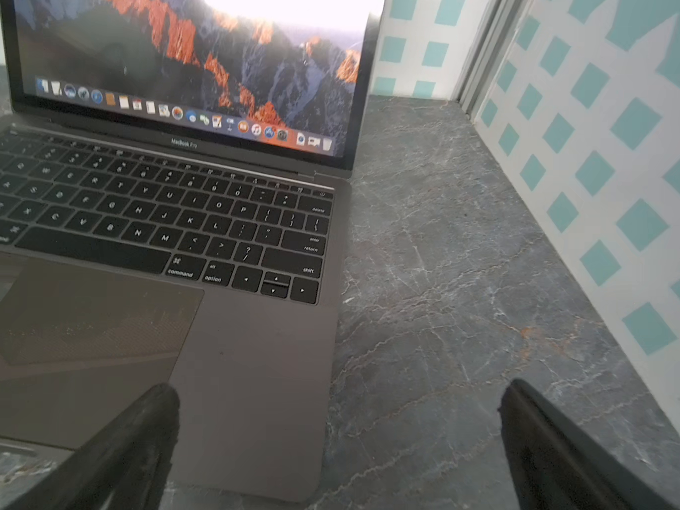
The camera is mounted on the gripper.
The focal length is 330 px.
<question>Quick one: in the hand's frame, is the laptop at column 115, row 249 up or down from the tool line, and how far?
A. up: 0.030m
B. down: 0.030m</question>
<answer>B.</answer>
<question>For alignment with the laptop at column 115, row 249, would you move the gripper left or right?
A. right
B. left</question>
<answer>B.</answer>
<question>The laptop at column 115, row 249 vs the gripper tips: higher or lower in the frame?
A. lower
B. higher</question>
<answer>B.</answer>
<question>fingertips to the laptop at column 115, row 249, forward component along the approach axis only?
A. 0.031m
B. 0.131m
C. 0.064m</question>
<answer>B.</answer>
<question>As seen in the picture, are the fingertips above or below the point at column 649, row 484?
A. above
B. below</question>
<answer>A.</answer>
